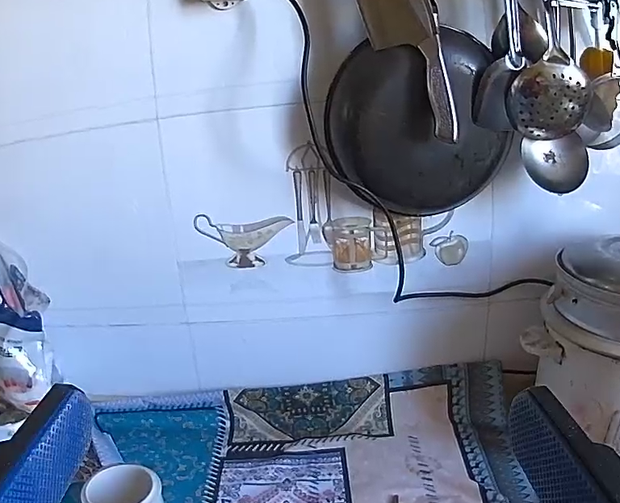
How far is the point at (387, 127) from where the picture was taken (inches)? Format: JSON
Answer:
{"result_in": 22}
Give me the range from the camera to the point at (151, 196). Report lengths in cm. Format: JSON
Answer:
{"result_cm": 65}
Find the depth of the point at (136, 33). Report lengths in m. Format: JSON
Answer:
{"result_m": 0.59}
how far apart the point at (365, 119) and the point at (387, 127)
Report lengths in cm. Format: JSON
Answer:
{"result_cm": 3}
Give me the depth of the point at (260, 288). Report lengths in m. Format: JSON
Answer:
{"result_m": 0.69}
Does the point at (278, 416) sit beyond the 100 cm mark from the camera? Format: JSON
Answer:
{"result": false}
